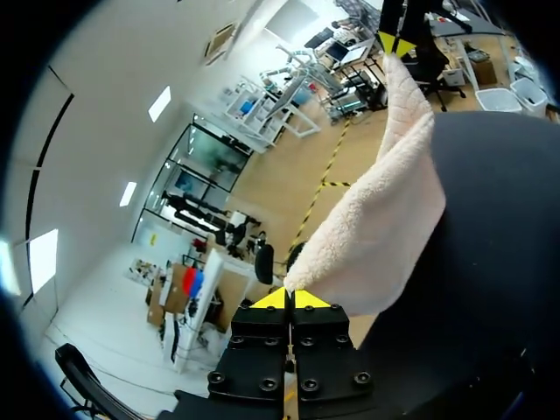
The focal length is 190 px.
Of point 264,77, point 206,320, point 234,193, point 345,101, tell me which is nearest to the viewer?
point 264,77

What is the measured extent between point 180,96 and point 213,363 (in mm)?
4214

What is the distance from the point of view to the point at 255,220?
8.749 feet

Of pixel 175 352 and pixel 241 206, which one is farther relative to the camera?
pixel 241 206

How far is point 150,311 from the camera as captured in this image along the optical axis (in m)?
1.692

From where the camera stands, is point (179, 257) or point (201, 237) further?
point (201, 237)

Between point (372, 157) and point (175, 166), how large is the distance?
13.653 feet

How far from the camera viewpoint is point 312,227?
1809 mm

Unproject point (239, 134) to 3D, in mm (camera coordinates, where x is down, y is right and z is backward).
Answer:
(-1758, -1029, -3560)

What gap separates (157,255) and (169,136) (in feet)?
9.280

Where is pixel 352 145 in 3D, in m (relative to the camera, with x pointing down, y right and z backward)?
(-0.799, 0.717, -1.877)

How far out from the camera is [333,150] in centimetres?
209.2

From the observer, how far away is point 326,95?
2811 mm

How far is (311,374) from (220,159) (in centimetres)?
484.5

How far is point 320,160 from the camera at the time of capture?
2.199 meters

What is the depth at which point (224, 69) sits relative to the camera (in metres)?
2.729

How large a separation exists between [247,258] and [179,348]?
1529 millimetres

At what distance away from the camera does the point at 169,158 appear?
360.3cm

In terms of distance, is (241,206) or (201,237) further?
(201,237)

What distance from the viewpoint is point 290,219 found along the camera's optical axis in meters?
2.147

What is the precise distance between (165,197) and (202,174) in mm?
2233

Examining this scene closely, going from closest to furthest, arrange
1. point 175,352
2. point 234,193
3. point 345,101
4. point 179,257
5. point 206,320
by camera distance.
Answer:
point 175,352
point 345,101
point 206,320
point 179,257
point 234,193

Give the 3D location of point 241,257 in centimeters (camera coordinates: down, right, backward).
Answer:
(58.5, -67.5, -257.7)
